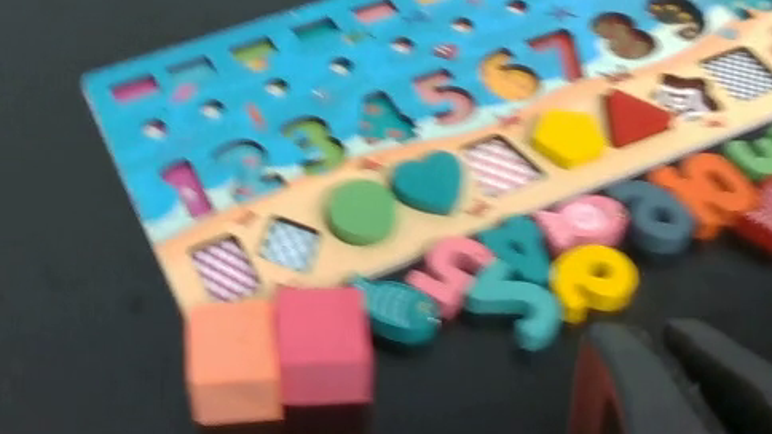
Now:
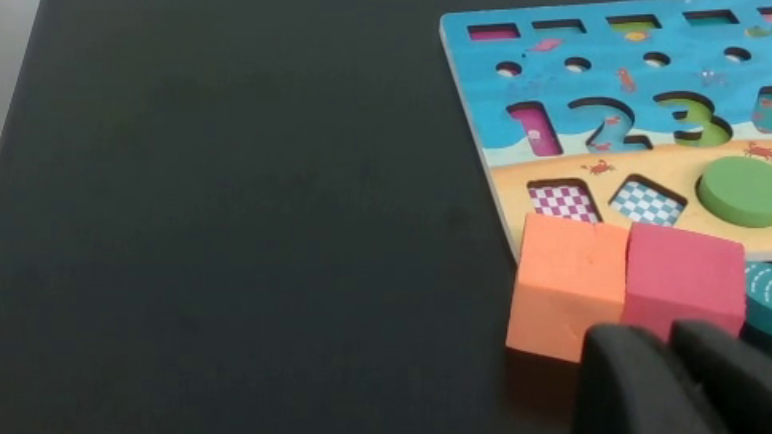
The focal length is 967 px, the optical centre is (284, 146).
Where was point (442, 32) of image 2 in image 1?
[88, 97]
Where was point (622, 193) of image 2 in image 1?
[268, 236]
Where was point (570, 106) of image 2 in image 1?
[212, 156]
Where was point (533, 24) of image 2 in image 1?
[167, 70]
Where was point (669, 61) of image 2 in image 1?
[287, 86]
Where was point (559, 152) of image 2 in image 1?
[210, 209]
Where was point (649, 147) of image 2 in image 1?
[283, 183]
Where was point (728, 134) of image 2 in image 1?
[342, 152]
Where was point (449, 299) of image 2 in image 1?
[141, 394]
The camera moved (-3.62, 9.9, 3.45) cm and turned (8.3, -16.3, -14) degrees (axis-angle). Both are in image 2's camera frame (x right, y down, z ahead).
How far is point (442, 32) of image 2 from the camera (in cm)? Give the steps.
Match in image 1: (88, 97)
Lens distortion: small
Corrected for the turn = (88, 97) rotated by (-8.3, 16.3, 14) degrees = (364, 225)
Disparity in y = 225 − 32 = 193 px
Pixels from centre = 225 − 146 = 79 px
Depth = (focal length × move down − pixels from centre × move ahead) ÷ disparity = (967 × 9.9 − 79 × 3.45) ÷ 193 = (9573.3 − 272.55) ÷ 193 = 9300.75 ÷ 193 = 48.2 cm
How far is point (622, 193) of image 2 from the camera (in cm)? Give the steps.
Match in image 1: (268, 236)
Lens distortion: small
Corrected for the turn = (268, 236) rotated by (-8.3, 16.3, 14) degrees = (509, 413)
Disparity in y = 413 − 193 = 220 px
Pixels from centre = 413 − 146 = 267 px
Depth = (focal length × move down − pixels from centre × move ahead) ÷ disparity = (967 × 9.9 − 267 × 3.45) ÷ 220 = (9573.3 − 921.15) ÷ 220 = 8652.15 ÷ 220 = 39.3 cm
